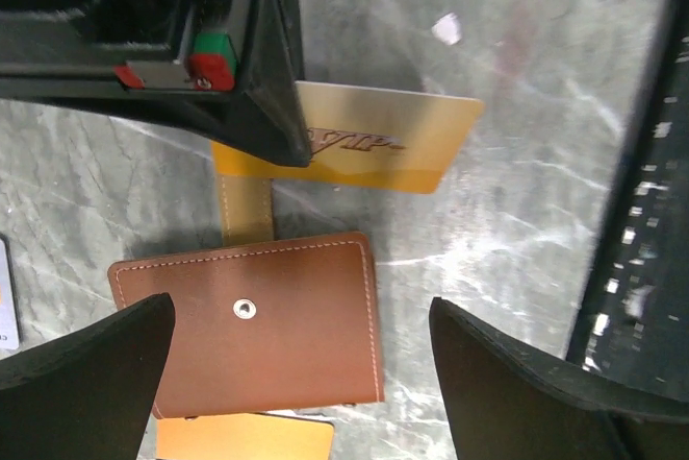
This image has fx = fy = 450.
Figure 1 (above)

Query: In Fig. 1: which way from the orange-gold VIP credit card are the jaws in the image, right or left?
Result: right
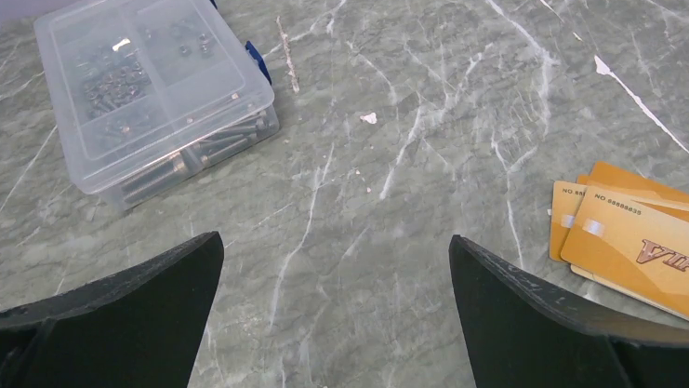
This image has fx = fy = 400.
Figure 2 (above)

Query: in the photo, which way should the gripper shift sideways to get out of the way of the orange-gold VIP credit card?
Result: left
